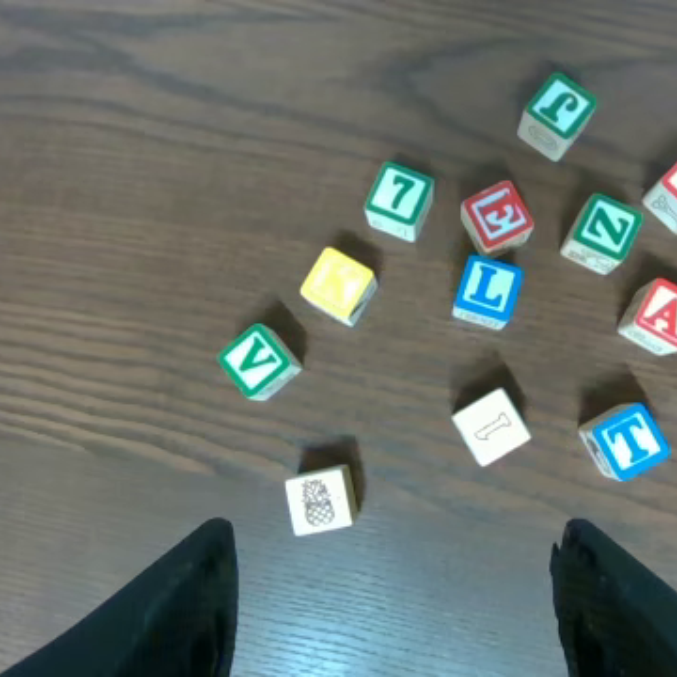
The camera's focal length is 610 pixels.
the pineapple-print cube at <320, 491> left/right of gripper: Left
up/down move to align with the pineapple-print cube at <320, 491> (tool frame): 13.6 centimeters down
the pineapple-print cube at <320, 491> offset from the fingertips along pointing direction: 17.7 centimeters
